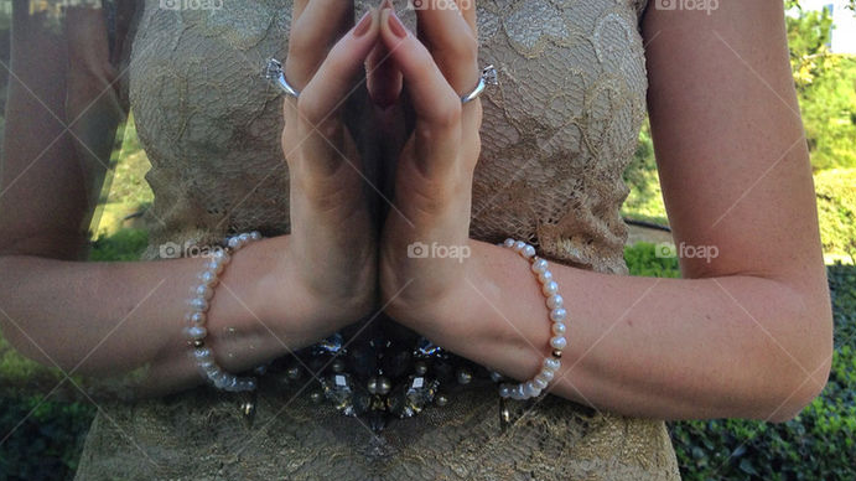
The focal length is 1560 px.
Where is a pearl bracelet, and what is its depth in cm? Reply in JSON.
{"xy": [202, 315], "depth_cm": 64.2}
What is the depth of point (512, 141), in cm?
74.6
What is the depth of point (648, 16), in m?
0.796
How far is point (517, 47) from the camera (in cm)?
75.3
